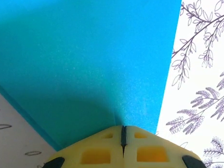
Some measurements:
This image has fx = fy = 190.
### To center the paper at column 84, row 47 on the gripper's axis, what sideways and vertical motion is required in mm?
left: 17, up: 44

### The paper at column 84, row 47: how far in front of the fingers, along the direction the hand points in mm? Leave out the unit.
6

